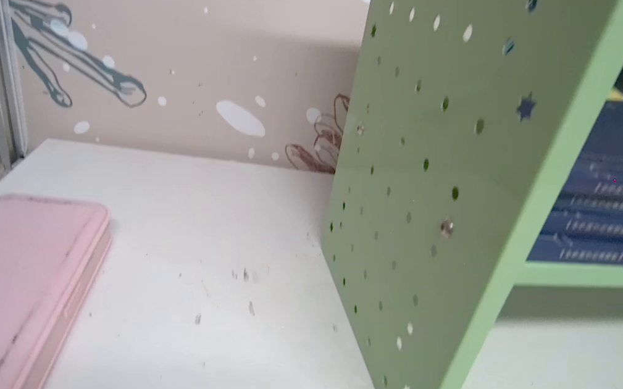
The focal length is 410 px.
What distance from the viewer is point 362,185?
0.990 ft

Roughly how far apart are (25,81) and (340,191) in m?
0.381

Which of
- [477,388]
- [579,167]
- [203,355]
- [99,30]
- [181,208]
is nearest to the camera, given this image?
[579,167]

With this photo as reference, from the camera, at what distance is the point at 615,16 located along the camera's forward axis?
0.423 ft

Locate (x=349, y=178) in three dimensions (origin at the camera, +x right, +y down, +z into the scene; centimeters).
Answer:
(2.8, -1.1, 32.7)

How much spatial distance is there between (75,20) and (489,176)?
1.492 ft

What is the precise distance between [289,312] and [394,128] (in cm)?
14.4

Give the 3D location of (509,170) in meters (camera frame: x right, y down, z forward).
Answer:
(0.074, -0.008, 0.164)

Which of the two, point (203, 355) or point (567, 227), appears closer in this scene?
point (567, 227)

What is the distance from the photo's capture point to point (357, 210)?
12.15 inches

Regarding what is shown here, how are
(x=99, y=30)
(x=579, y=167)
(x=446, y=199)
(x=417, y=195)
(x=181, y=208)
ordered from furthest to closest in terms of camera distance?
(x=99, y=30) → (x=181, y=208) → (x=417, y=195) → (x=446, y=199) → (x=579, y=167)

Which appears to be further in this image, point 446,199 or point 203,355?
point 203,355

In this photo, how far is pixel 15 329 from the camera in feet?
0.690

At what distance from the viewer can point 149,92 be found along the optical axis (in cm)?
48.6

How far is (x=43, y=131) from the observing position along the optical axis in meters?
0.482

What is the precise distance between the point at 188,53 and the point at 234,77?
0.185 feet

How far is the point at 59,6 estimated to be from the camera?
1.438ft

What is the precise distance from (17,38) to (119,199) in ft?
0.697

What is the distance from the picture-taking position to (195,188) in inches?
17.40

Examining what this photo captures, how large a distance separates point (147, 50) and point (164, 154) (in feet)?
0.357

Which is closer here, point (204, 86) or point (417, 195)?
point (417, 195)

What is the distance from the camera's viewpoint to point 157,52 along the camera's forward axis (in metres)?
0.471

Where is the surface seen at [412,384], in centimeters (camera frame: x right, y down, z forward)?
(5.3, 9.4, 21.8)
